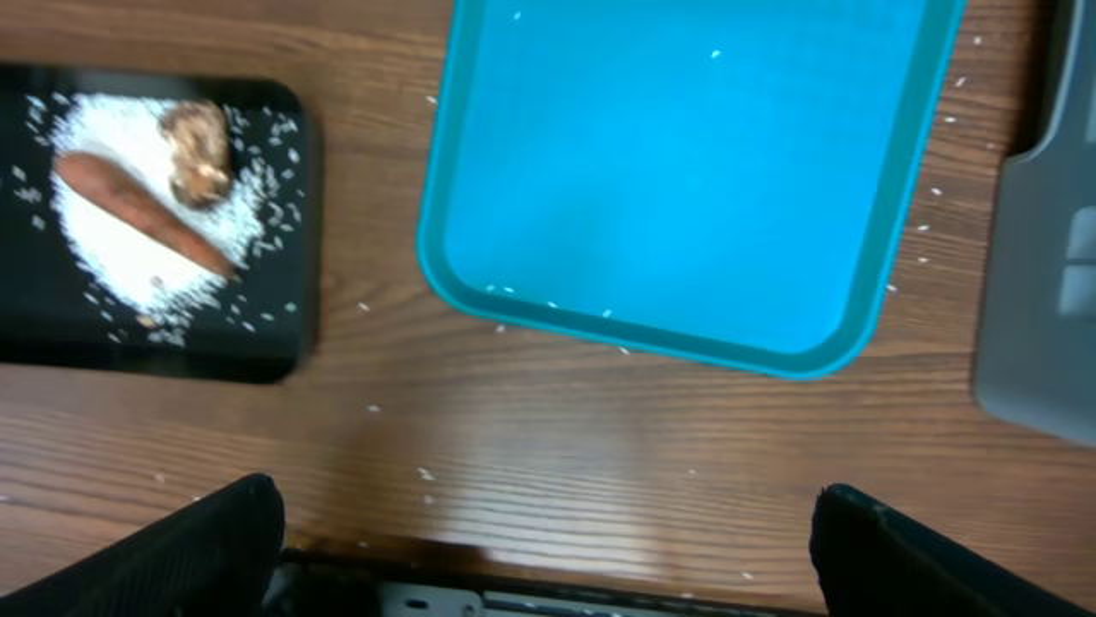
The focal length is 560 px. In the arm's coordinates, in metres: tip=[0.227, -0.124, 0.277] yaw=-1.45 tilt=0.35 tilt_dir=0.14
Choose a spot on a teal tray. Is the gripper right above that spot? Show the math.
Teal tray: at (675, 156)
Spot straight below the gripper: (551, 318)
Offset right in the image ≈ 0.080 m
Offset up in the image ≈ 0.107 m
Image right, in the arm's axes = (cos(yaw), sin(yaw)) = (cos(-1.45), sin(-1.45)) = (0.121, -0.993)
Image up, in the arm's axes = (-sin(yaw), cos(yaw)) = (0.993, 0.121)
Move = offset right * image right + offset up * image up = 0.080 * (0.121, -0.993) + 0.107 * (0.993, 0.121) = (0.116, -0.066) m
Target = tip + move = (0.227, -0.124) + (0.116, -0.066) = (0.343, -0.190) m
Length of the move = sqrt(0.116^2 + (-0.066)^2) = 0.133 m
Lined up (within 0.02 m)? 0.133 >= 0.02, so no
